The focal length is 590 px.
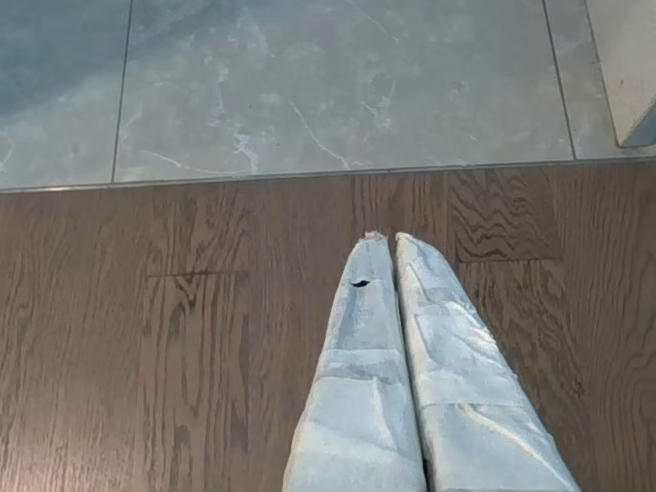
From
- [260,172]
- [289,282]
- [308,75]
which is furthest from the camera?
[308,75]

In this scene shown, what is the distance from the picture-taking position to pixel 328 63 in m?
0.870

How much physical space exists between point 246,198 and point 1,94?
400mm

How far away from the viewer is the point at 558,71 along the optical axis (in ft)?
2.788

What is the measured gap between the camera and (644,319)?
2.313ft

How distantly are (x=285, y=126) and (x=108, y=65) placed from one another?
28.3 cm

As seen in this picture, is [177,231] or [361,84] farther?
[361,84]

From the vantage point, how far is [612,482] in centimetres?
63.6

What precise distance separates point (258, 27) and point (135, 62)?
18.6 cm

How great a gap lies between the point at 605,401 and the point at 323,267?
0.371 meters

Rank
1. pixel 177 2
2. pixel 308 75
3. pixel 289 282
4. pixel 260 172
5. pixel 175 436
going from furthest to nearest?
pixel 177 2 > pixel 308 75 > pixel 260 172 > pixel 289 282 > pixel 175 436

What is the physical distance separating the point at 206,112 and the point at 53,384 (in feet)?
1.353

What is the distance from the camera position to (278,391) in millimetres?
688

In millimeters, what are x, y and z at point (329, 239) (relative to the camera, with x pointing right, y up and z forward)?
(1, 7, 761)

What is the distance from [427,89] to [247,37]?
10.96 inches

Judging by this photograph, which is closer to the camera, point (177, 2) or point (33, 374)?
point (33, 374)

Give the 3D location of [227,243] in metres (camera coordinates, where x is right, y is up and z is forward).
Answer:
(-0.131, 0.002, 0.764)

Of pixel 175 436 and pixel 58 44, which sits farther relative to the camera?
pixel 58 44

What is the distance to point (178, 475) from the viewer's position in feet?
2.155

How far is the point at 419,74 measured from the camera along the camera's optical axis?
0.856 meters

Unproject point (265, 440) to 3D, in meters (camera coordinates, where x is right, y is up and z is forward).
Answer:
(-0.073, -0.225, 0.668)

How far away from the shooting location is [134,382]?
0.698 m

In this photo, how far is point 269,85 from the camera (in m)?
0.858
